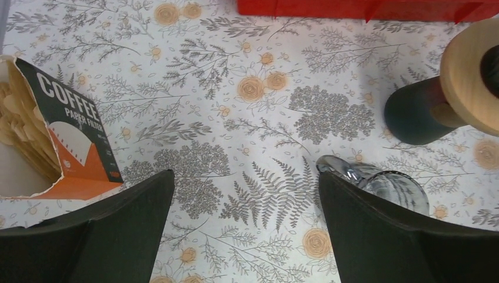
fingertip approach offset of the black stand at pixel (412, 112): 15.9 centimetres
fingertip-to-black stand at pixel (412, 112) lateral offset: right by 21.1 centimetres
